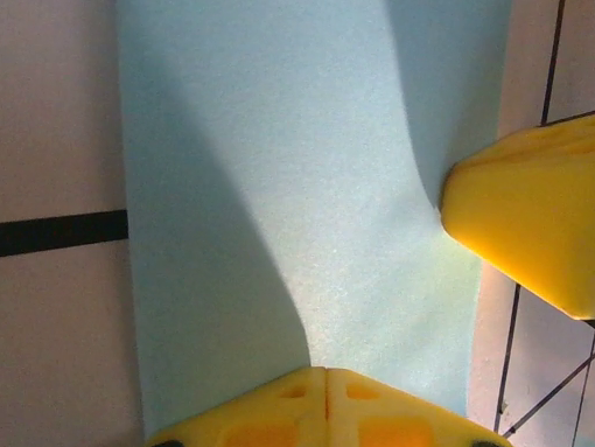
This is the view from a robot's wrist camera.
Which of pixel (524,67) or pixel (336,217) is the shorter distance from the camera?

That's pixel (336,217).

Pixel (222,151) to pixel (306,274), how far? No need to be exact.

Close to 3 cm.

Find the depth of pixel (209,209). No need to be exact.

I'd estimate 7 cm.

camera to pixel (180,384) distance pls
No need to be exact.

Estimated at 7 cm.

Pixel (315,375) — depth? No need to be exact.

It's about 9 cm away.

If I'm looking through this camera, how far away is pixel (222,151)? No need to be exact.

Pixel (222,151) sits about 7 cm away.

